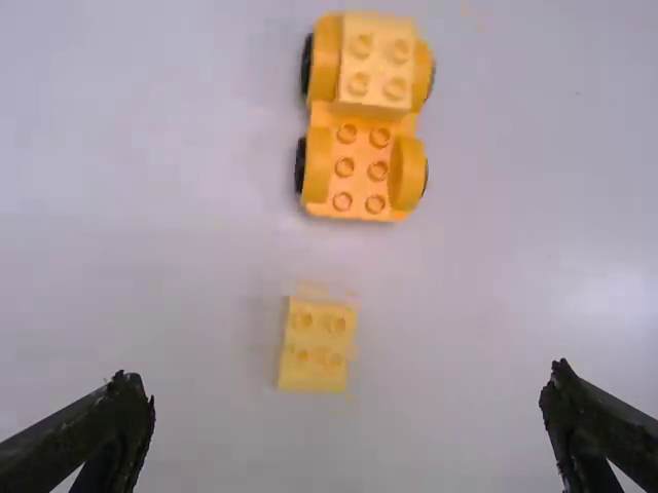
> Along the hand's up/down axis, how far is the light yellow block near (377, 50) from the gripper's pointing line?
up 7.4cm
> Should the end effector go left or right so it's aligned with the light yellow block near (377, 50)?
right
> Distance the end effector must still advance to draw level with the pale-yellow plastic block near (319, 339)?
about 7.9cm
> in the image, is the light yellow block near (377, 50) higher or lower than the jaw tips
higher
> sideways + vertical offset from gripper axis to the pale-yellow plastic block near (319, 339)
left 0.9cm; down 4.7cm
